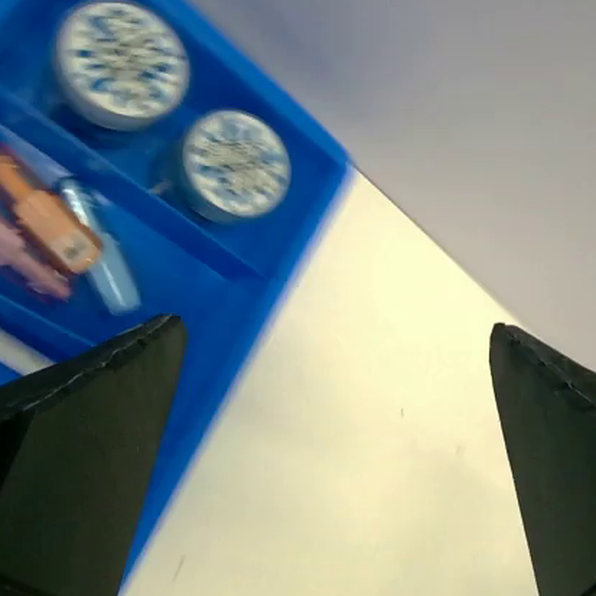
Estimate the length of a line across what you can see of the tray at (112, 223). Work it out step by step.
True size ≈ 20.2 cm
Edges: (10, 333), (256, 69)
Size in pixels = √((256 − 10)² + (333 − 69)²) = 361 px
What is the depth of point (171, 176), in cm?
33.1
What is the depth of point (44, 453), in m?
0.086
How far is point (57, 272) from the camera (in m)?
0.322
